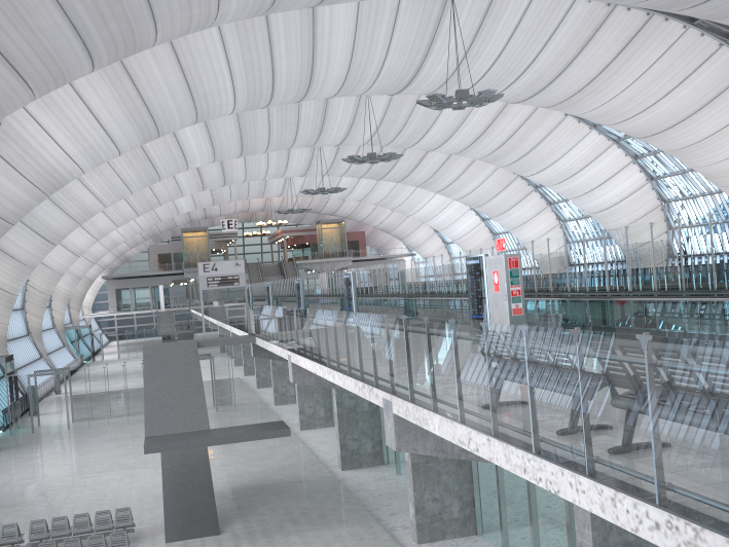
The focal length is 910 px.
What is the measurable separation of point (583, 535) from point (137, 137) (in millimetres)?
37349

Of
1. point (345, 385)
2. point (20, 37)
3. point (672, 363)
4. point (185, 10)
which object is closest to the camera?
point (672, 363)

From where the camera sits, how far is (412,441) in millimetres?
12183

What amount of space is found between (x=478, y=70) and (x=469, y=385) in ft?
135

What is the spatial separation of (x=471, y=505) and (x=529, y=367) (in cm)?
1633

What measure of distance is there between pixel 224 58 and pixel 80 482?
65.0ft

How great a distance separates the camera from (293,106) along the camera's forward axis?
60952 millimetres

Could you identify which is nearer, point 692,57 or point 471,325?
point 471,325

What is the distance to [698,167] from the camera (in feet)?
181

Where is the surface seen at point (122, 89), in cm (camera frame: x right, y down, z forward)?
(-1076, -820, 4161)

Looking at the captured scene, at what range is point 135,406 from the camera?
49.7 m

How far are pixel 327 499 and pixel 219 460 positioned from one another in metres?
9.38

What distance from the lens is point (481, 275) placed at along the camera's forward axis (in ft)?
61.4

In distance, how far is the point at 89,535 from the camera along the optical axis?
24548 millimetres

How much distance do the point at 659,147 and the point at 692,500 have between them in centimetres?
5391

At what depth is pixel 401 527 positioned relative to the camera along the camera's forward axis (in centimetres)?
2412

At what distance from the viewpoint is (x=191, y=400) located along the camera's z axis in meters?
26.1

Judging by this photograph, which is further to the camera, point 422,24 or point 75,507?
point 422,24

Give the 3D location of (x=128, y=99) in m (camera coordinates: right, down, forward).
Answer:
(-10.70, -7.91, 42.27)

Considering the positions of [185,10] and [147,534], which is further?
[185,10]

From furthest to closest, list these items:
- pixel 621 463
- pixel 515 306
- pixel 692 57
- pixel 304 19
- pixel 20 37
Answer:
pixel 692 57, pixel 304 19, pixel 20 37, pixel 515 306, pixel 621 463

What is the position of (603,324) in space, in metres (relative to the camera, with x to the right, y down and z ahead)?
(4.27, 0.91, 16.07)

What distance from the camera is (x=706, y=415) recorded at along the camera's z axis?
4.87 m
